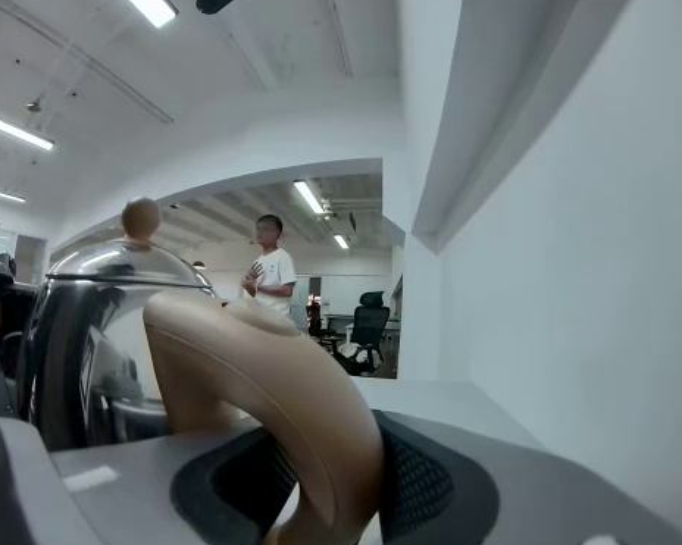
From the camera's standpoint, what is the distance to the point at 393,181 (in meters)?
1.520

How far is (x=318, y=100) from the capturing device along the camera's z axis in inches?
71.24

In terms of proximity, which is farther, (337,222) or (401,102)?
(337,222)

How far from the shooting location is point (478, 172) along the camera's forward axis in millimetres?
634

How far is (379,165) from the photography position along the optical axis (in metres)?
1.698

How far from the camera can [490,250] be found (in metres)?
0.575

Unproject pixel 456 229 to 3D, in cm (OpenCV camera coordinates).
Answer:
(49.9, -19.5, 90.9)

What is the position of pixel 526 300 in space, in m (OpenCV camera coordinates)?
(0.387, 0.047, 0.380)

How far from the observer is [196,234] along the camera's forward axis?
5.035m

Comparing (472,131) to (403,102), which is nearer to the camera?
(472,131)

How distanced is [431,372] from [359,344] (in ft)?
3.653

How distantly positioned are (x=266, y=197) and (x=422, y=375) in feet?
14.594

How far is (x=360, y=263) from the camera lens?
5.047 m

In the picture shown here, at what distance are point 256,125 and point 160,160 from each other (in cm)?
144.8

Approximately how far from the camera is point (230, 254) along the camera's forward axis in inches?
206.95

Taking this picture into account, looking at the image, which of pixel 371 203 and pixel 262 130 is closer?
pixel 262 130

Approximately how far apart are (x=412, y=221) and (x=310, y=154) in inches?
39.37
